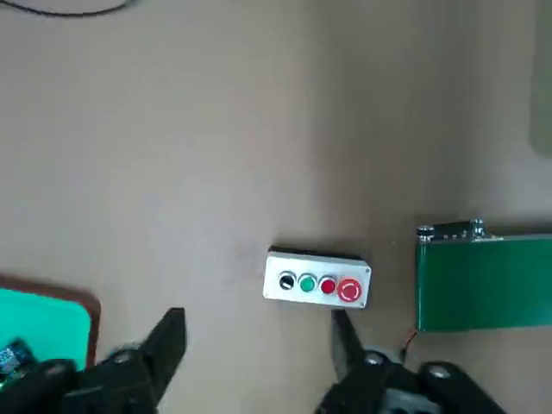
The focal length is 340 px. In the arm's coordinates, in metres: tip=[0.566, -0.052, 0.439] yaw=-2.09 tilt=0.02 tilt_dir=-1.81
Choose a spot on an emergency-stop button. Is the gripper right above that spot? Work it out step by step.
Emergency-stop button: pixel (349, 289)
Going straight down, the gripper lands at: (272, 209)
Error right in the picture ≈ 0.121 m
Error up in the picture ≈ -0.116 m
Picture right, in the arm's axes = (cos(yaw), sin(yaw)) = (cos(-2.09), sin(-2.09)) = (-0.496, -0.868)
Picture up, in the arm's axes = (-sin(yaw), cos(yaw)) = (0.868, -0.496)
Move = error right · picture right + error up · picture up = 0.121 · (-0.496, -0.868) + (-0.116) · (0.868, -0.496) = (-0.161, -0.047) m
New position = tip + move = (0.566, -0.052) + (-0.161, -0.047) = (0.405, -0.099) m
Distance to move = √((-0.161)² + (-0.047)²) = 0.168 m
Lined up (within 0.02 m)? 0.168 ≥ 0.02, so no
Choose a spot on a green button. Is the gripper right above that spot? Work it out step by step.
Green button: pixel (307, 284)
Going straight down, the gripper lands at: (272, 209)
Error right in the picture ≈ 0.055 m
Error up in the picture ≈ -0.111 m
Picture right, in the arm's axes = (cos(yaw), sin(yaw)) = (cos(-2.09), sin(-2.09)) = (-0.496, -0.868)
Picture up, in the arm's axes = (-sin(yaw), cos(yaw)) = (0.868, -0.496)
Move = error right · picture right + error up · picture up = 0.055 · (-0.496, -0.868) + (-0.111) · (0.868, -0.496) = (-0.124, 0.007) m
New position = tip + move = (0.566, -0.052) + (-0.124, 0.007) = (0.442, -0.045) m
Distance to move = √((-0.124)² + 0.007²) = 0.124 m
Lined up (within 0.02 m)? 0.124 ≥ 0.02, so no
